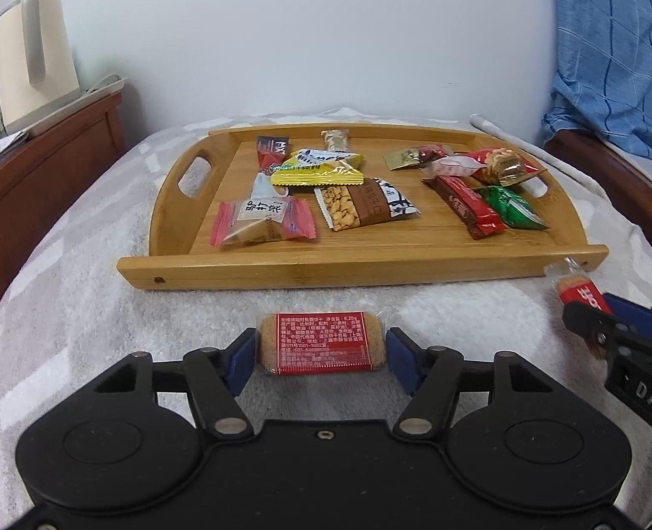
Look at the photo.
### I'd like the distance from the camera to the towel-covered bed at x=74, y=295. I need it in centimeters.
Looks like 19.9cm.

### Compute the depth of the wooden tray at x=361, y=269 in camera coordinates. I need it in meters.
Roughly 0.185m from the viewpoint.

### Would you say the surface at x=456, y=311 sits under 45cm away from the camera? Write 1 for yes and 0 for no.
1

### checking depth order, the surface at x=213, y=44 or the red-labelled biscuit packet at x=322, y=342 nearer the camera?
The red-labelled biscuit packet at x=322, y=342, I think.

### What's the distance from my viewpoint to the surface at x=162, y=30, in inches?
Roughly 17.3in.

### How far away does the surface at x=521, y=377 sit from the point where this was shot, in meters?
It's about 0.080m away.

